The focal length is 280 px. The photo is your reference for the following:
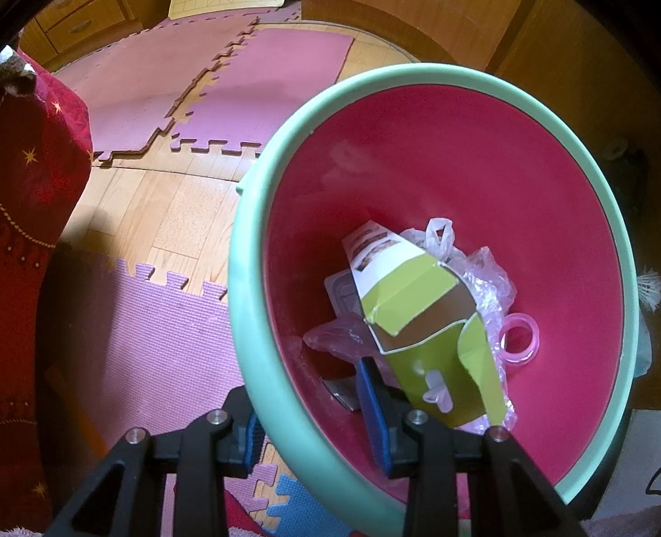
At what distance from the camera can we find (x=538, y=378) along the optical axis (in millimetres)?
166

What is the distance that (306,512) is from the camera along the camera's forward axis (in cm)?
26.2

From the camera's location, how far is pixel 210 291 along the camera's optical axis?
0.335m

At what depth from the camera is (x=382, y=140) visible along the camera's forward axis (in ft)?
0.535

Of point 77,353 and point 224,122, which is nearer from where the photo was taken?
point 77,353

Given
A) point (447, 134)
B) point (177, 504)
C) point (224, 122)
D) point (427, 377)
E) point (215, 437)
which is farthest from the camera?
point (224, 122)

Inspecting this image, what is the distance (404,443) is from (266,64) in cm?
64.4

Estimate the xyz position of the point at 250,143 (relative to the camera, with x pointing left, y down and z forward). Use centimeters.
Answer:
(12.3, -20.2, 39.7)

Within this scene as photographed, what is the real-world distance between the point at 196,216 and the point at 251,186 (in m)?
0.316

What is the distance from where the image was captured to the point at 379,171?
0.601 ft

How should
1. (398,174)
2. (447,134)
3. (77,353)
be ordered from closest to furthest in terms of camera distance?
(447,134) → (398,174) → (77,353)

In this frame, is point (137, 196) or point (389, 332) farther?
point (137, 196)

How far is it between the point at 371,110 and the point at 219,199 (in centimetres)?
29.5

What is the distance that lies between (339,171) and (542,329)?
212mm

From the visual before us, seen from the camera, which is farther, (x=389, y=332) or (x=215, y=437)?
(x=389, y=332)

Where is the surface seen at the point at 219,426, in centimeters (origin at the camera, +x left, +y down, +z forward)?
(3.2, 4.6, 6.7)

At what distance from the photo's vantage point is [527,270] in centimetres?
20.3

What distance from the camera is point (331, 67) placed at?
0.468m

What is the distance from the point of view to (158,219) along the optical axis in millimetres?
358

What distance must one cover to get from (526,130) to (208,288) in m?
0.374

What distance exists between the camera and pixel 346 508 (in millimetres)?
58

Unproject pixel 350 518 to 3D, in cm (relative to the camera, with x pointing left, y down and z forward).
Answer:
(-0.7, 7.3, 5.7)

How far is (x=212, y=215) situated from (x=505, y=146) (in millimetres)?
358
